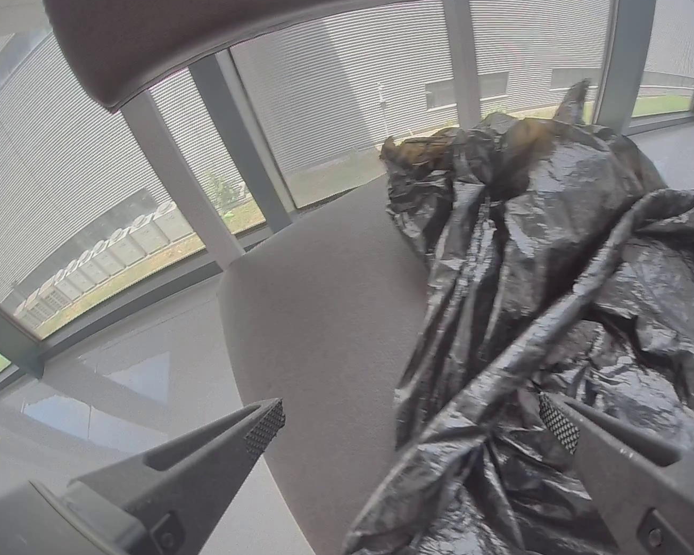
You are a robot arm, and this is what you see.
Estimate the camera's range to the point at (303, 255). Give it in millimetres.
239
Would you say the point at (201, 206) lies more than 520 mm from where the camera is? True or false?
false
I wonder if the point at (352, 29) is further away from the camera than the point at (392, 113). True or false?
false
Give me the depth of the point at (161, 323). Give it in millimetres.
855
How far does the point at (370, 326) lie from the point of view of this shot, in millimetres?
176
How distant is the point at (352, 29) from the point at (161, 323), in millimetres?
1044
